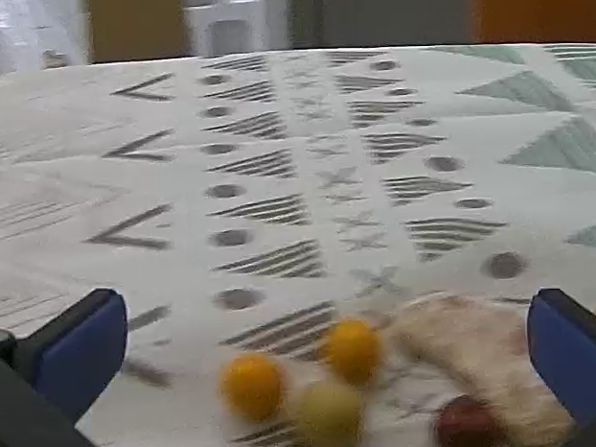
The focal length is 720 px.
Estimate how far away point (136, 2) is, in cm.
166.5
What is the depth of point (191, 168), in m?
0.41
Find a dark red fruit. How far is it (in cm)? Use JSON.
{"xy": [468, 430], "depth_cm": 23.5}
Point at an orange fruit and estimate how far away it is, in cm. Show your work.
Pixel: (249, 383)
Endpoints: (219, 387), (284, 387)
Apparent size = 284 − 219 = 65 px
Actual size ≈ 2.4 cm
Depth = focal length × actual size / apparent size = 720 × 2.4 / 65 = 26.6 cm
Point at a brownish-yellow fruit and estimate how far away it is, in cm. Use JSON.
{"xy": [329, 412], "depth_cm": 23.9}
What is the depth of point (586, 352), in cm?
11.2
